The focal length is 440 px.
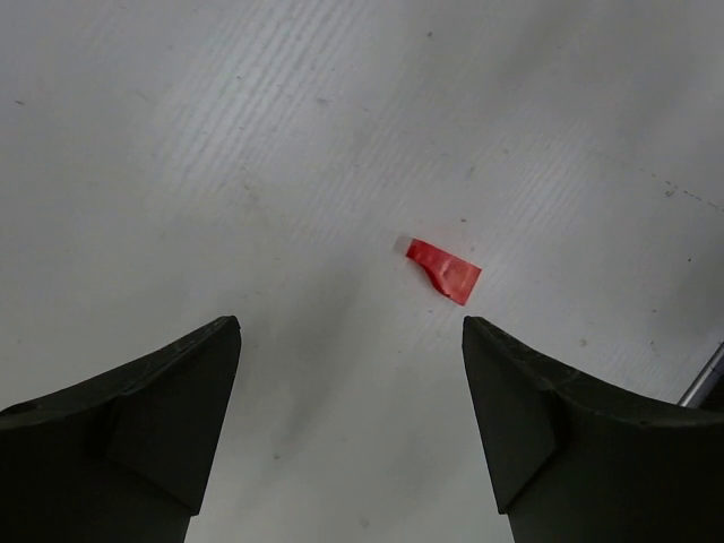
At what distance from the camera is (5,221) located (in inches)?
7.19

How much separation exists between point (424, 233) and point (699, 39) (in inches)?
6.54

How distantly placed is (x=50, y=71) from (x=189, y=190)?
0.07 meters

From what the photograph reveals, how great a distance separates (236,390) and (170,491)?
0.11 meters

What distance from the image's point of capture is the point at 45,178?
182mm

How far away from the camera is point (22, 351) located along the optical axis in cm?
19.2

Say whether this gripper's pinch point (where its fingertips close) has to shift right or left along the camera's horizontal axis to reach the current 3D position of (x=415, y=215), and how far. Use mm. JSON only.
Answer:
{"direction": "right", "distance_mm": 30}

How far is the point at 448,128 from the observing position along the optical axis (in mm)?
204

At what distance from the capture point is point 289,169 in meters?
0.20

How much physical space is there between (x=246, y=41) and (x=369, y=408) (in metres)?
0.18

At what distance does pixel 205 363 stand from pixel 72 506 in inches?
2.15

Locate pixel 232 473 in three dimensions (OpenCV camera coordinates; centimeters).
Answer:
(-6.5, 9.6, 21.5)

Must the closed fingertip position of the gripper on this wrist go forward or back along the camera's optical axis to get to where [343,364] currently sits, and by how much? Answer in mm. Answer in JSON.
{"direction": "forward", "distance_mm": 65}

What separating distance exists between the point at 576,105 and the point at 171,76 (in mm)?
185

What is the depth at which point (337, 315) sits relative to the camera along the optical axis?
21.0cm

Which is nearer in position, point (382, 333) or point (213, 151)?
point (213, 151)

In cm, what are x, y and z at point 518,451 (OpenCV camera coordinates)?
(3.3, 3.8, 9.6)

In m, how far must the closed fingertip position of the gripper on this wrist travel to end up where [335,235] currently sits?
0.07

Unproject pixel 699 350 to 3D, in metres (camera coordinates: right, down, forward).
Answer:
(0.187, 0.040, 0.244)

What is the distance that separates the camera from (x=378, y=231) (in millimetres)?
207

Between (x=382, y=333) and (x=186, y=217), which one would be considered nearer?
(x=186, y=217)

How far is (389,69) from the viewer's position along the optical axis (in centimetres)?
19.6

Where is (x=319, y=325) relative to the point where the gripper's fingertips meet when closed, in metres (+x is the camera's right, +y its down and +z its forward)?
(-0.016, 0.006, 0.060)

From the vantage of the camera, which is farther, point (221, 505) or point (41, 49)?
point (221, 505)

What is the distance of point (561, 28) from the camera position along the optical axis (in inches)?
8.04
